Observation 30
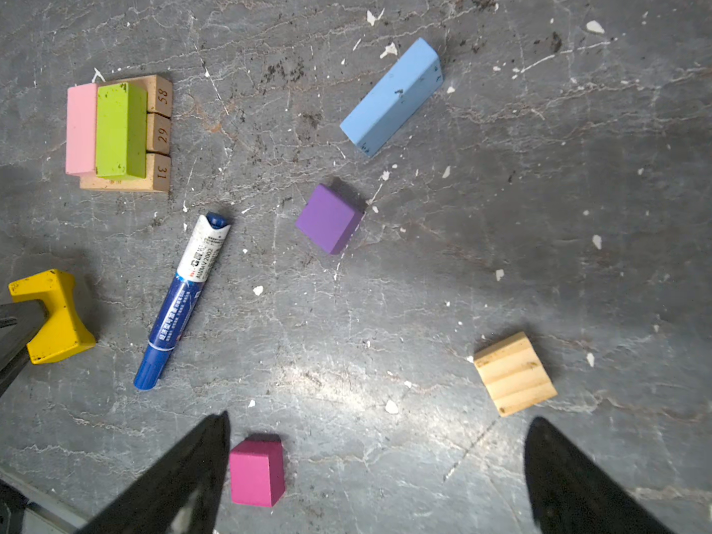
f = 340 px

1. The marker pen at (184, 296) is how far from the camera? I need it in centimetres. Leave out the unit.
22.7
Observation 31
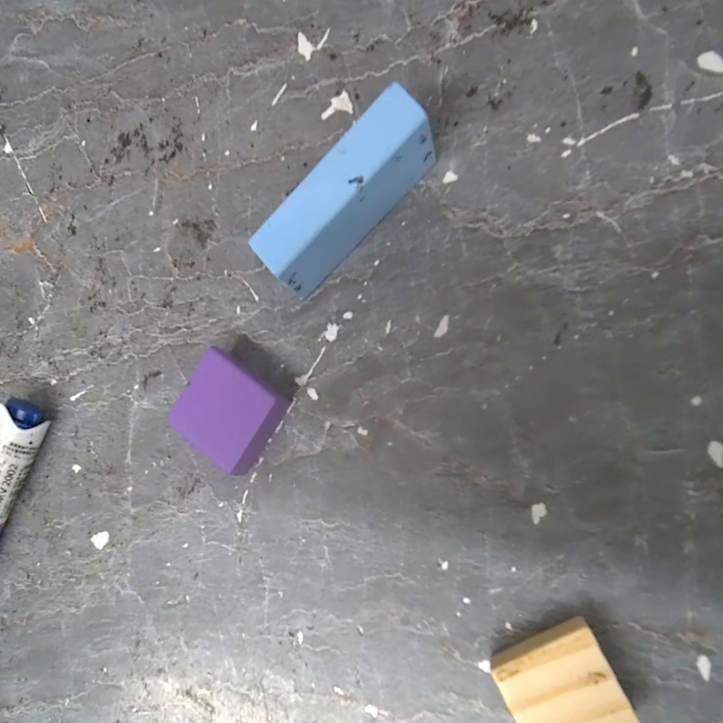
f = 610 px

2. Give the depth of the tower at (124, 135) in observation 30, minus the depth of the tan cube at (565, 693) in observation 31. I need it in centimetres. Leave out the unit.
6.2
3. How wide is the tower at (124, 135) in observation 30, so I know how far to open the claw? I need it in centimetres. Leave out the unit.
7.3
